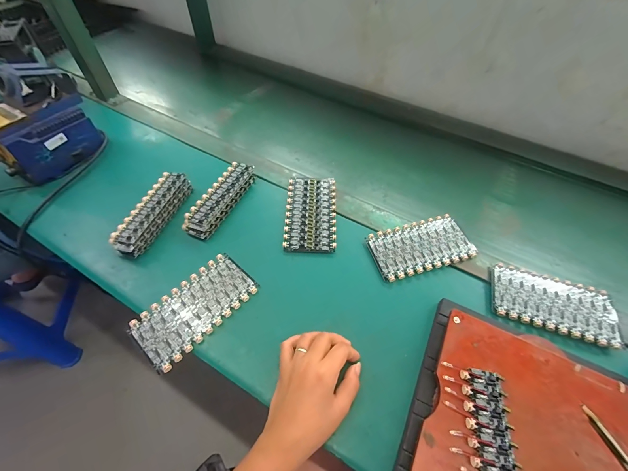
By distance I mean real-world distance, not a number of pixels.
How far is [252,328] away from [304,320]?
7.4 cm

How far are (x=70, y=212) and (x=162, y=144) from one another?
0.218m

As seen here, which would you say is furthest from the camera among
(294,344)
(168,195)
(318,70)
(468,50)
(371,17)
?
(318,70)

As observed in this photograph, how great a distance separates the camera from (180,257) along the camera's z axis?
46.6 cm

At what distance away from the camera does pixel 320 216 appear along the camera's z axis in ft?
1.681

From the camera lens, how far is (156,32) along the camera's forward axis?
103.5 centimetres

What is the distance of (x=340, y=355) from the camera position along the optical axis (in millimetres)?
341

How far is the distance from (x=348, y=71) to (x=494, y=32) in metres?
0.360

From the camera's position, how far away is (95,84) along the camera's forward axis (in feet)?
2.200

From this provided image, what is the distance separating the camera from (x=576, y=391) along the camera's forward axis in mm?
332

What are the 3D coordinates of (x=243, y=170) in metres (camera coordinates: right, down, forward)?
(-0.134, -0.122, 0.551)

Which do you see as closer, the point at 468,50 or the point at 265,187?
the point at 265,187

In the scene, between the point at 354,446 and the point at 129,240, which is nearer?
the point at 354,446

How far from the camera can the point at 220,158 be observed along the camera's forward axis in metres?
0.608

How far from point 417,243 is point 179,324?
377 mm

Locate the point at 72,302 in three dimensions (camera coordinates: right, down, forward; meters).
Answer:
(-0.832, 0.233, 1.010)

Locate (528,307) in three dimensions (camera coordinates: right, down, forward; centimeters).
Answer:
(30.8, 10.3, 41.9)

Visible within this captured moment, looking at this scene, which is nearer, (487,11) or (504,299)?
(504,299)

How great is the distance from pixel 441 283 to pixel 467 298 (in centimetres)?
4.0

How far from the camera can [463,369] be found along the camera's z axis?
33.8cm

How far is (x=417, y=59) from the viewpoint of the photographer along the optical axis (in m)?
0.699

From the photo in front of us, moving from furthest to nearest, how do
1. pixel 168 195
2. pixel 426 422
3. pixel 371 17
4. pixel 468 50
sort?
pixel 371 17
pixel 468 50
pixel 168 195
pixel 426 422

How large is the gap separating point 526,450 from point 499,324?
149 millimetres
